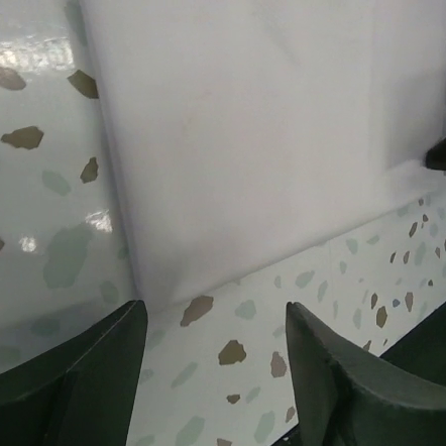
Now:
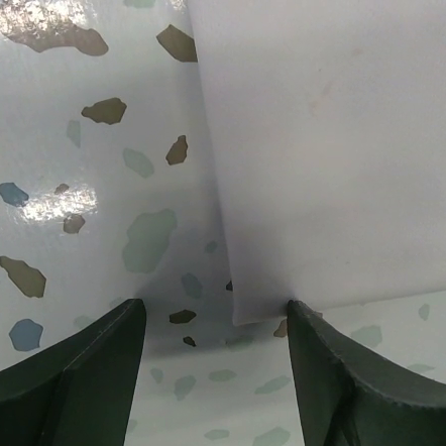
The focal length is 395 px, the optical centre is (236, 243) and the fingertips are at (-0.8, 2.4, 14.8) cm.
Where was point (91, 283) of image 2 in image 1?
[10, 308]
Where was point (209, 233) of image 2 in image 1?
[120, 241]
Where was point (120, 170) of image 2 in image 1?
[39, 190]
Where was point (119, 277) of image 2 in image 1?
[40, 297]
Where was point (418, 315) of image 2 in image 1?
[274, 285]
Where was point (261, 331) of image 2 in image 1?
[170, 324]
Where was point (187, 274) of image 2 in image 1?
[104, 282]
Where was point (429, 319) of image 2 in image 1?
[282, 287]
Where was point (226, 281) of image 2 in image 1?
[137, 282]
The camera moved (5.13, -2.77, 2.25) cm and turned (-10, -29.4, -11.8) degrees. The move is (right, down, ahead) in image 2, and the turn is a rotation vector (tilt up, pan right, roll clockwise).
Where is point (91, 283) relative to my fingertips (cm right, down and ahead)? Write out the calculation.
Same point in image 1: (10, 308)
Lens distortion: small
Corrected for the turn = (10, 308) rotated by (10, 29.4, 11.8) degrees = (233, 212)
Parallax in x = 233 - 91 = 142 px
Pixels from centre = 233 - 236 = -3 px
Depth = (focal length * move right - pixels from centre * move ahead) / parallax = (395 * 5.13 - (-3) * 2.25) / 142 = (2026.35 - (-6.75)) / 142 = 2033.1 / 142 = 14.3 cm
Right of the camera = (x - centre x) * depth / focal length = (91 - 236) * 14.3 / 395 = -5.2 cm
Down from the camera = (y - centre y) * depth / focal length = (283 - 243) * 14.3 / 395 = 1.4 cm
From the fingertips = (right, down, depth) - fingertips = (-5.2, 1.4, 14.3) - (-0.8, 2.4, 14.8) = (-4.4, -1.0, -0.5) cm
Would closing now pinch that exact spot? maybe
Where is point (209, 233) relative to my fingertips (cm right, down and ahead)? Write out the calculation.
Same point in image 1: (120, 241)
Lens distortion: small
Corrected for the turn = (120, 241) rotated by (10, 29.4, 11.8) degrees = (337, 168)
Parallax in x = 337 - 209 = 128 px
Pixels from centre = 337 - 236 = 101 px
Depth = (focal length * move right - pixels from centre * move ahead) / parallax = (395 * 5.13 - 101 * 2.25) / 128 = (2026.35 - 227.25) / 128 = 1799.1 / 128 = 14.1 cm
Right of the camera = (x - centre x) * depth / focal length = (209 - 236) * 14.1 / 395 = -1.0 cm
Down from the camera = (y - centre y) * depth / focal length = (233 - 243) * 14.1 / 395 = -0.4 cm
From the fingertips = (right, down, depth) - fingertips = (-1.0, -0.4, 14.1) - (-0.8, 2.4, 14.8) = (-0.2, -2.8, -0.7) cm
Would closing now pinch that exact spot? no
